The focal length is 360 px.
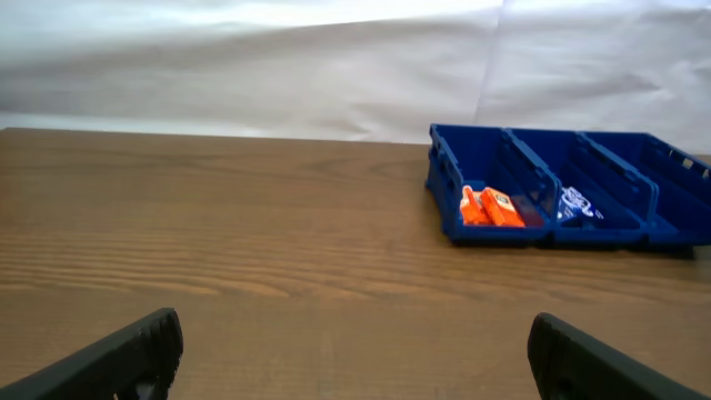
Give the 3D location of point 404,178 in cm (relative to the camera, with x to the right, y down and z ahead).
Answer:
(8.2, -3.2, 51.2)

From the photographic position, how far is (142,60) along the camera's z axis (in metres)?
0.519

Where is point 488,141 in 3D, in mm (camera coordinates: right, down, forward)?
(180, -76, 460)

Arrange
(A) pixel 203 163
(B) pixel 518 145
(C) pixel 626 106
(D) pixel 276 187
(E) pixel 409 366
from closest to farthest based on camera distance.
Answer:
1. (E) pixel 409 366
2. (B) pixel 518 145
3. (D) pixel 276 187
4. (A) pixel 203 163
5. (C) pixel 626 106

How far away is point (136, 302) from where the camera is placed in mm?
303

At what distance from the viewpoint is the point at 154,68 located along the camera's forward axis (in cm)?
52.5

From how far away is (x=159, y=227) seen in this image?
0.389 meters

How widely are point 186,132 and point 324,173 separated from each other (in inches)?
9.90

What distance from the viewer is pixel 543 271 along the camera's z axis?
14.26 inches

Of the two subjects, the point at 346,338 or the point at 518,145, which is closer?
the point at 346,338

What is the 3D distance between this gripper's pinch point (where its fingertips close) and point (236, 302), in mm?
239

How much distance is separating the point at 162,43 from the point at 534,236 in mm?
540

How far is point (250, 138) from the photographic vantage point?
1.925 ft

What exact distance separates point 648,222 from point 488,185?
172 mm

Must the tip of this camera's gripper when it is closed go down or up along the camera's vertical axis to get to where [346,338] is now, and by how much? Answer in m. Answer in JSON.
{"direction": "down", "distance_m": 0.073}

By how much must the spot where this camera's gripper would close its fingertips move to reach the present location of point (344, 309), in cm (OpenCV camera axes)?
(-0.3, 5.7, 21.3)

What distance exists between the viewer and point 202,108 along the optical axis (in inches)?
21.97

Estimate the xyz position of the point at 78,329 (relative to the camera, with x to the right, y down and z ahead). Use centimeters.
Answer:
(-21.0, 10.0, 27.8)

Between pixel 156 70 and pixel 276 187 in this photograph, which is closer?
pixel 276 187

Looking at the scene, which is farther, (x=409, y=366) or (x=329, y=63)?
(x=329, y=63)

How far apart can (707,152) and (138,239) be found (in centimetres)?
86.2

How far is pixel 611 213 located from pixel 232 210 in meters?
0.426

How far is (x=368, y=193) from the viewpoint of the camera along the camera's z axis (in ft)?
1.546

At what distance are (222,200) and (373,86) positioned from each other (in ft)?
0.901

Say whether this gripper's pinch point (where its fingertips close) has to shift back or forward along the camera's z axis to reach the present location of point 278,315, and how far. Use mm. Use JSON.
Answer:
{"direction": "forward", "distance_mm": 205}

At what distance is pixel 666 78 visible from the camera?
1.758 ft

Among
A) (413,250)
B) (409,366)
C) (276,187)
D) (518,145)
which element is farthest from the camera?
(276,187)
